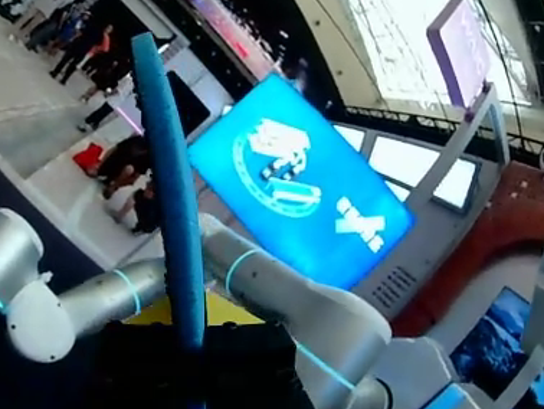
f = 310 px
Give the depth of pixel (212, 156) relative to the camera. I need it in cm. It's roughly 145cm from the lens.
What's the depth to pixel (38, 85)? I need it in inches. About 134in.
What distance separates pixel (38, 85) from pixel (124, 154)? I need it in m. Roughly 2.27m in a straight line.
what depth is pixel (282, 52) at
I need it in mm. 5821mm, roughly.
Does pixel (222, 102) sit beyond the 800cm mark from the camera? No.
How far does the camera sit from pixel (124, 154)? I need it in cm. The camera is 315cm from pixel (124, 154).
